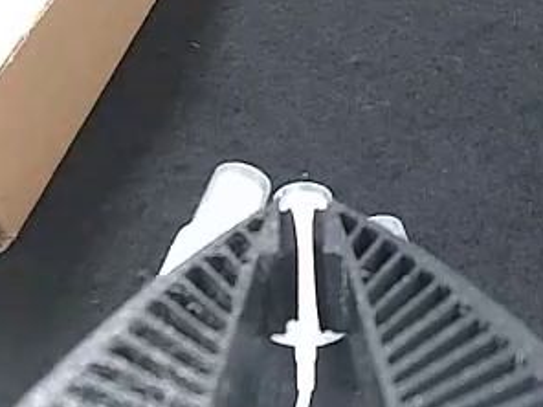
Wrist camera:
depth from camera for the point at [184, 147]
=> 272mm
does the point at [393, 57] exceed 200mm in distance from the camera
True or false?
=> true
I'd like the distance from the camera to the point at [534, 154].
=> 252mm
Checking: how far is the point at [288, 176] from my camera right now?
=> 259mm
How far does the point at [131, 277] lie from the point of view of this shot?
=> 246mm
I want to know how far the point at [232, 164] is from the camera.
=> 256mm
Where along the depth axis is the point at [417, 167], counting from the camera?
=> 255mm
